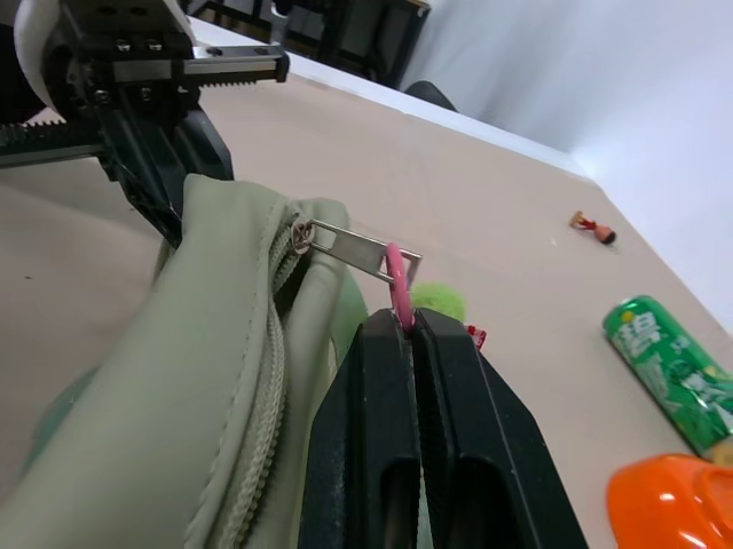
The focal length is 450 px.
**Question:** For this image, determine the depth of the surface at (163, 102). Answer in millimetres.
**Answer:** About 163 mm.

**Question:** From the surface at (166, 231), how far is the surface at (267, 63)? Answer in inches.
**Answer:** Looks like 3.4 in.

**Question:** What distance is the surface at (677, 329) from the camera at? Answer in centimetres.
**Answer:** The depth is 39.8 cm.

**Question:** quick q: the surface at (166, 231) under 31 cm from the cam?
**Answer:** Yep

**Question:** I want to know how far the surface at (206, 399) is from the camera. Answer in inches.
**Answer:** I'd say 3.1 in.

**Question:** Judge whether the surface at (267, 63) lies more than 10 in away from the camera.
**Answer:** Nope

